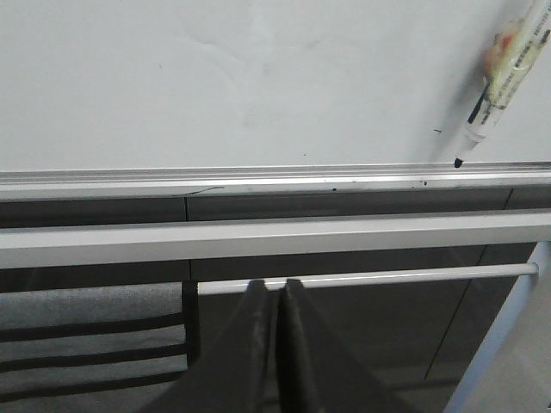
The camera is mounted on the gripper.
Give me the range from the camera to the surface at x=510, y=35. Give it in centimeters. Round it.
23cm
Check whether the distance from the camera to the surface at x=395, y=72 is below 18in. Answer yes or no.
yes
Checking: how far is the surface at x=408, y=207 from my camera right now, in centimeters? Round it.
32cm
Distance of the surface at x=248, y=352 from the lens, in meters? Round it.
0.08m
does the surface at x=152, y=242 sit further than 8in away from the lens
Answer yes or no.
yes
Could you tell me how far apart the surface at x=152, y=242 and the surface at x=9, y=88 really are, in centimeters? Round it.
12cm
